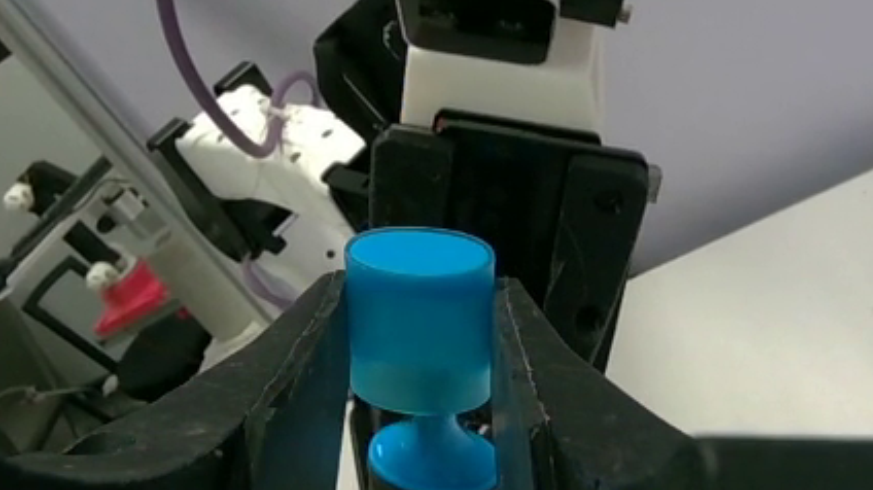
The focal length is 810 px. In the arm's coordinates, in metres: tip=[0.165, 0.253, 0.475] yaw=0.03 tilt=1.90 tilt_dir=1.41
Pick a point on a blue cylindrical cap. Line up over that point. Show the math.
Blue cylindrical cap: pixel (421, 309)
Spot straight below the gripper: (420, 293)
Gap right in the image: about 0.005 m
Gap up in the image: about -0.015 m
Image right, in the arm's axes = (cos(yaw), sin(yaw)) = (cos(0.03), sin(0.03)) = (1.000, 0.030)
Image up, in the arm's axes = (-sin(yaw), cos(yaw)) = (-0.030, 1.000)
Move = gap right * image right + gap up * image up = 0.005 * (1.000, 0.030) + (-0.015) * (-0.030, 1.000) = (0.005, -0.015) m
Goal = tip + move = (0.165, 0.253) + (0.005, -0.015) = (0.170, 0.238) m
Distance to move = sqrt(0.005^2 + (-0.015)^2) = 0.016 m
Lined up before moving (within 0.02 m)? 0.016 < 0.02, so yes
